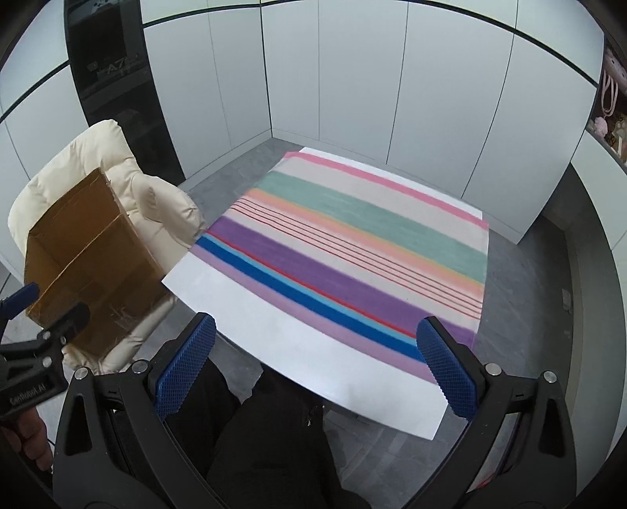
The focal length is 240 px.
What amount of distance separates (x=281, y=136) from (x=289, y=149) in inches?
6.97

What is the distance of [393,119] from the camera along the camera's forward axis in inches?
42.10

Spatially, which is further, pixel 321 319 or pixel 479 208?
pixel 479 208

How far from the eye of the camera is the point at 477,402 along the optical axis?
51 mm

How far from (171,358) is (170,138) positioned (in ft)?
4.408

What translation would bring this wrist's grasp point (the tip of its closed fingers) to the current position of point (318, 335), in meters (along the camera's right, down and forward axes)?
(0.004, 0.098, 0.220)

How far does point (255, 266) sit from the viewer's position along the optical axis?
1.401 feet

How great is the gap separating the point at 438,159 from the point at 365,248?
932mm

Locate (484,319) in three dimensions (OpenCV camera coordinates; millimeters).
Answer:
(714, 304, 796)

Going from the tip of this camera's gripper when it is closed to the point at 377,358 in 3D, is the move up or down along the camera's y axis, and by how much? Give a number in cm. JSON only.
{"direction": "down", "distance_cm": 13.0}

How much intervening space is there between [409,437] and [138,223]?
3.586ft

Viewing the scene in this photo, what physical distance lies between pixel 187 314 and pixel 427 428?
0.939m

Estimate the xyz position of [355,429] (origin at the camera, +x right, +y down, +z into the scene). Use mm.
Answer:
(133, 600, 618)

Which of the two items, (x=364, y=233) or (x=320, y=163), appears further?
(x=320, y=163)

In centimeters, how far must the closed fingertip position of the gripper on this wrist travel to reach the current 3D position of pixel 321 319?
24.9

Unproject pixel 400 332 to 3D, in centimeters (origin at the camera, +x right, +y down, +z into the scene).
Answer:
(13.6, 13.5, 34.8)

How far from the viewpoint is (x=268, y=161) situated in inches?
57.65

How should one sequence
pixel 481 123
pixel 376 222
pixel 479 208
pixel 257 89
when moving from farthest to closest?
pixel 257 89 → pixel 479 208 → pixel 481 123 → pixel 376 222

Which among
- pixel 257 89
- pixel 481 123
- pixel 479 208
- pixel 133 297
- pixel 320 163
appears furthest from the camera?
pixel 257 89

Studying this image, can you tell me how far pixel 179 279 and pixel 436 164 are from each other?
1.227 m

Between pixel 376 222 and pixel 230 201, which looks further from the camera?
pixel 230 201

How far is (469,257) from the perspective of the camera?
0.433 meters

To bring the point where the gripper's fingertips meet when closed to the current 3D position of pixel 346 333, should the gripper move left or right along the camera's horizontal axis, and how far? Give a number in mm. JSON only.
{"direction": "right", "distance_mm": 47}

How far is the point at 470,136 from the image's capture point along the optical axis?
0.866m

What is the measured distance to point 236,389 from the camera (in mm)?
671

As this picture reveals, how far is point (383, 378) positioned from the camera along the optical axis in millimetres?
305

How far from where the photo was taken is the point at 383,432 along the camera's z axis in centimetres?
60.5
